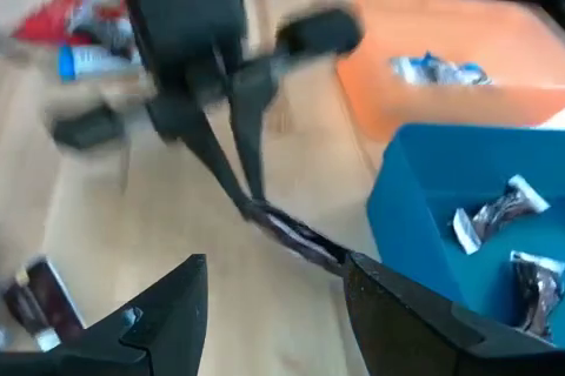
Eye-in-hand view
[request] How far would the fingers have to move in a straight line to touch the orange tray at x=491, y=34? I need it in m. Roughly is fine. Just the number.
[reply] 0.41
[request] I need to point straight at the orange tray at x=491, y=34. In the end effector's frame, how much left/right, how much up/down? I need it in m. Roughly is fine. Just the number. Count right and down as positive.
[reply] 0.23, -0.09
